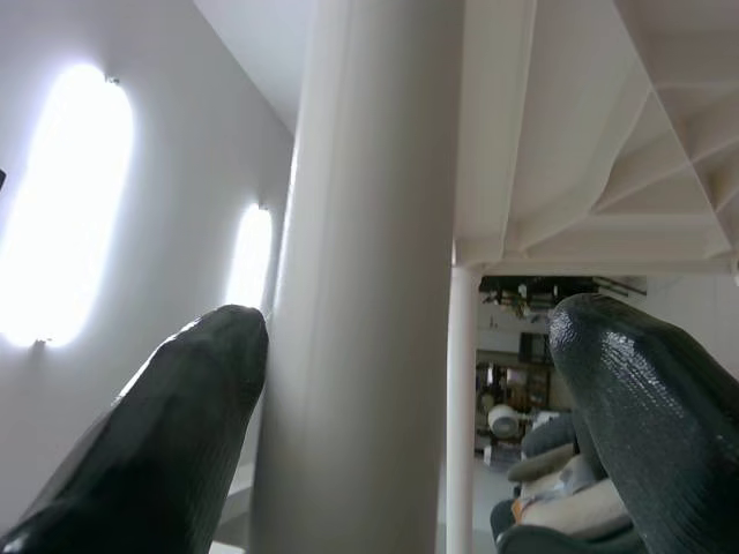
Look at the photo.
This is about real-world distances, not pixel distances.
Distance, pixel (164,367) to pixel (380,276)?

About 3.5 centimeters apart.

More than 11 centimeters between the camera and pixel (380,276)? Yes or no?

no

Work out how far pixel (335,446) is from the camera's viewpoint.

It's about 7.1 centimeters away.

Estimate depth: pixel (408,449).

Depth: 7.2 centimeters.

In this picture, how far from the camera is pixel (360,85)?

That's 8.1 centimeters.

